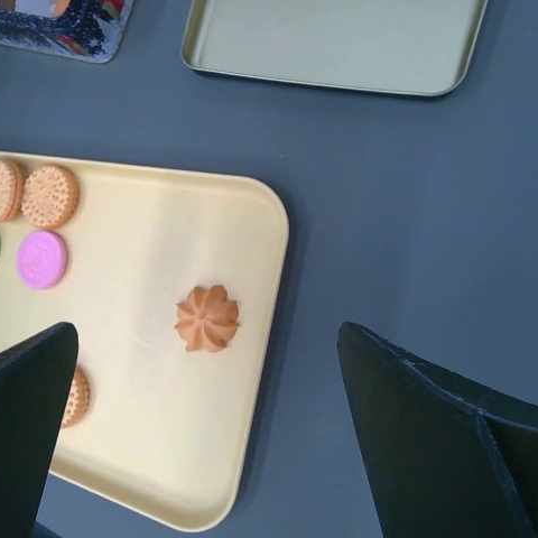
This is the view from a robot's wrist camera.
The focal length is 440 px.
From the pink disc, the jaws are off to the right as seen in the photo.
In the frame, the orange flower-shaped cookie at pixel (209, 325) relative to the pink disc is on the right.
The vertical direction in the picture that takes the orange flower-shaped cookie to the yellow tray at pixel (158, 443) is down.
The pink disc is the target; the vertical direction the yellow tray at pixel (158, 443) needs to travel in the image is up.
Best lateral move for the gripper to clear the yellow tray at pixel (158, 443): right.
